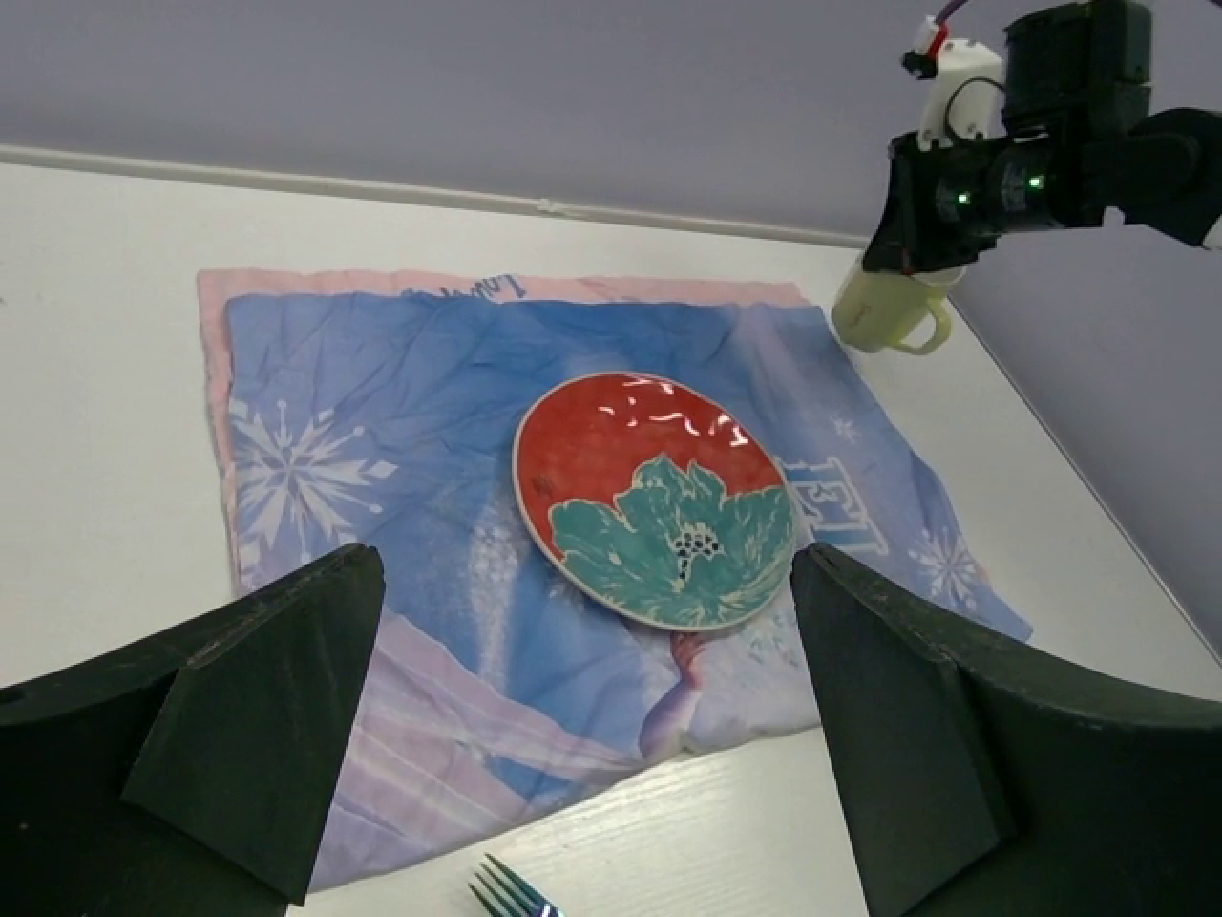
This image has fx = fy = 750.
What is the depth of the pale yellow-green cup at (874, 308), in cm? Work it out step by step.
Real size ≈ 9.3 cm
Opposite edges: (835, 306), (946, 312)
Size in the image = √((946 − 835)² + (312 − 306)²) = 111 px
Distance = focal length × real size ÷ size in the image = 750 × 9.3 ÷ 111 = 62.8 cm
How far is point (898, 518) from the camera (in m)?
0.626
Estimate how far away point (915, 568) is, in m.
0.602
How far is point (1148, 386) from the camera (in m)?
0.769
